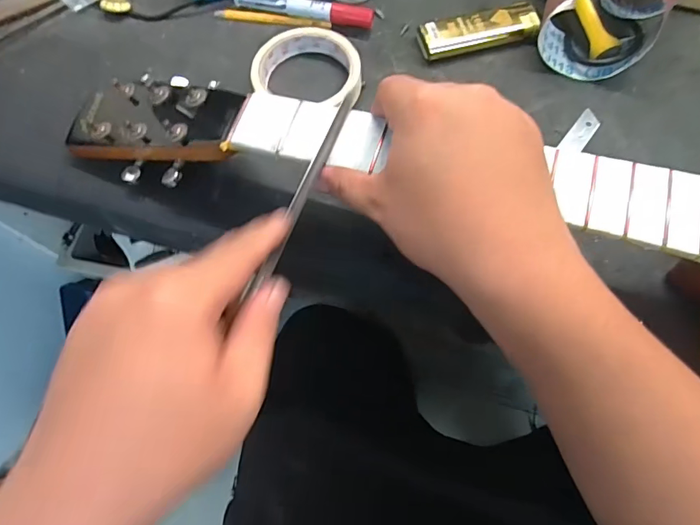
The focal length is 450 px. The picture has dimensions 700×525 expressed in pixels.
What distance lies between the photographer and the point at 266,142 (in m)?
0.303

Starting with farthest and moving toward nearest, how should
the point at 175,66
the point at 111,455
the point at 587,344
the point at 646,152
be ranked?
the point at 175,66, the point at 646,152, the point at 587,344, the point at 111,455

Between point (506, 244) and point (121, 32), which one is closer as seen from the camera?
point (506, 244)

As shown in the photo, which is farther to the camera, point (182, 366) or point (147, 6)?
point (147, 6)

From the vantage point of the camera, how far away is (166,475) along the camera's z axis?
18.2cm

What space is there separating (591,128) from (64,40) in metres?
0.482

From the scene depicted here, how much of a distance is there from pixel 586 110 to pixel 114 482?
42.4 centimetres

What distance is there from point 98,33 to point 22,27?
0.225 ft

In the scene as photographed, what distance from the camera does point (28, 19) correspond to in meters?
0.438

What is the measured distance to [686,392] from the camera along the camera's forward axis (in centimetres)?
21.6

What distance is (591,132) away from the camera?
1.226 ft

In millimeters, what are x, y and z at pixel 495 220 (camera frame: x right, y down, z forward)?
(70, -20, 211)

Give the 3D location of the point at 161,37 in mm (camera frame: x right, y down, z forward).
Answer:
(-174, -210, 430)

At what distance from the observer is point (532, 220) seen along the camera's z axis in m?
0.215

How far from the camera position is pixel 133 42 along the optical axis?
0.428 m

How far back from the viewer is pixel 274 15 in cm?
43.4

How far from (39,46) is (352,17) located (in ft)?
0.942

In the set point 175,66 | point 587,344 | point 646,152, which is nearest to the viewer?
point 587,344

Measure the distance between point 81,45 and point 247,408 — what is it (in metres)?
0.397

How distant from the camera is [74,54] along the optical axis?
420 millimetres

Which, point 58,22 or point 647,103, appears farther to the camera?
point 58,22

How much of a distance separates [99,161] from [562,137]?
0.384 metres

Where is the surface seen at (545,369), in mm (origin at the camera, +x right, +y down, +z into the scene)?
(98, 54, 218)
